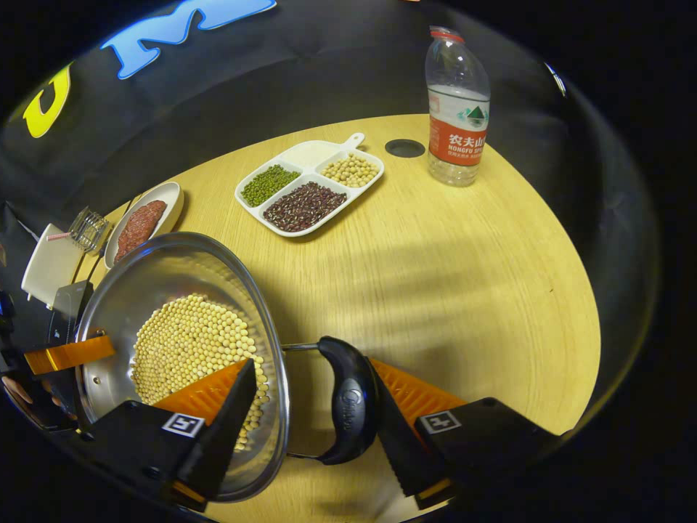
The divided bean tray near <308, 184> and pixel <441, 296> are 19.3 cm apart.
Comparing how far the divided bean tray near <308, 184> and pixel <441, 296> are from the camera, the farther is the divided bean tray near <308, 184>.
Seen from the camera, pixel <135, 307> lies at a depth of 17.3 cm.
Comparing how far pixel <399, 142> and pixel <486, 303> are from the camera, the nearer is pixel <486, 303>.
